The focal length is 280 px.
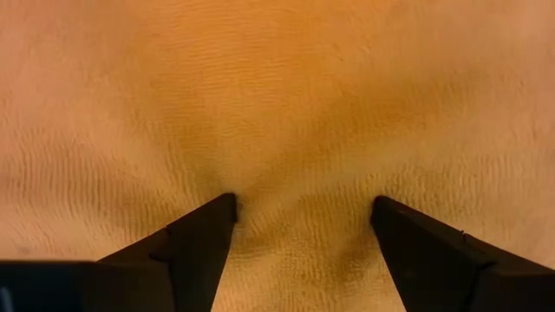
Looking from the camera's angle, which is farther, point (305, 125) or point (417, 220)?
point (305, 125)

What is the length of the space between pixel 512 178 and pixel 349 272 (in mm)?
70

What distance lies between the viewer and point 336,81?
0.324 ft

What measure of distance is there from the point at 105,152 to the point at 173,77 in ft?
0.128

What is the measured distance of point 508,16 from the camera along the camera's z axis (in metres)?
0.094

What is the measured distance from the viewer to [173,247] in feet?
0.211

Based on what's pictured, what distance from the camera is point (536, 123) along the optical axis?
0.326 feet

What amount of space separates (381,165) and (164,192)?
3.26 inches

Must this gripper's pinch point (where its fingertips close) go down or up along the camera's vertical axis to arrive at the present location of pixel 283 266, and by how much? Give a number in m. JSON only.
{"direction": "down", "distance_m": 0.024}

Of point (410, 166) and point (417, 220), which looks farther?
point (410, 166)

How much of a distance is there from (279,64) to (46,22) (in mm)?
83

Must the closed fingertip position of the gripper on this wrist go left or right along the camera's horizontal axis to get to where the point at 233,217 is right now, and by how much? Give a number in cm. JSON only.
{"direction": "left", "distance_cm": 2.7}

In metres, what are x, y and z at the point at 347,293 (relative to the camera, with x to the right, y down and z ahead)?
(0.027, 0.055, 0.113)

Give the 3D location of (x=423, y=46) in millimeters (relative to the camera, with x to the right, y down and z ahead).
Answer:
(49, -39, 96)

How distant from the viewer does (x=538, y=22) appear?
0.307ft

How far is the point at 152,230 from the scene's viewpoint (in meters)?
0.110

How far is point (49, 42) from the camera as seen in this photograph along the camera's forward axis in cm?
9.9

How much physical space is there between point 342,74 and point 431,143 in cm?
4.1

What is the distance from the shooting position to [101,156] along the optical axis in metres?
0.105

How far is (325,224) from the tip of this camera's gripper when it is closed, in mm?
10

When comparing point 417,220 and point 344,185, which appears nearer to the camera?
point 417,220

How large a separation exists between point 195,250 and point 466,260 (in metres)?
0.062

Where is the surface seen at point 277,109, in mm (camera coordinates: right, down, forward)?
(-1, -18, 101)

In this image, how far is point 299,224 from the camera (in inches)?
4.21

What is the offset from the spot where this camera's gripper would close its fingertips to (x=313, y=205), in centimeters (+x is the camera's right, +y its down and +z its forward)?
(0.3, -0.1, -0.4)
